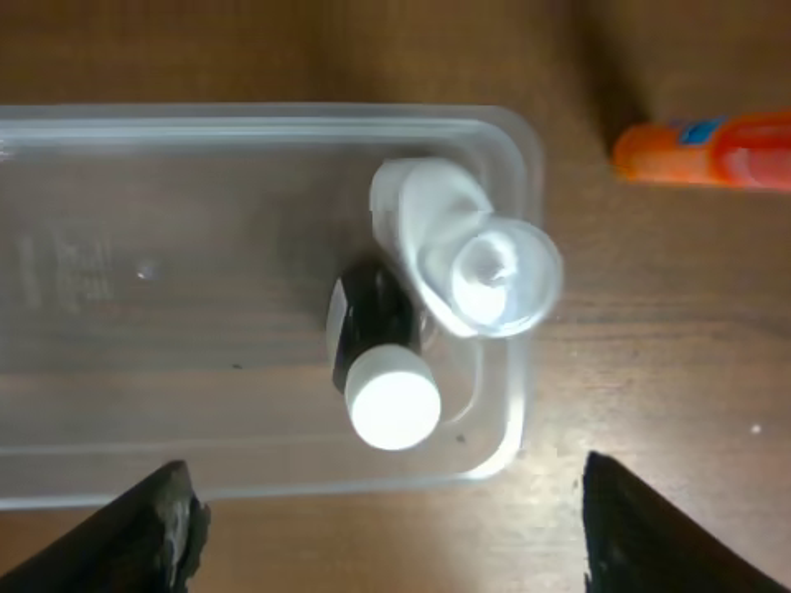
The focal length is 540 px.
Scanning the photo from its left edge to its right, does the centre come before or after the container located at (99, 254)?
Answer: after
To slide the container located at (99, 254) to the horizontal centre of the photo, which way should it move, right or left?
Answer: right
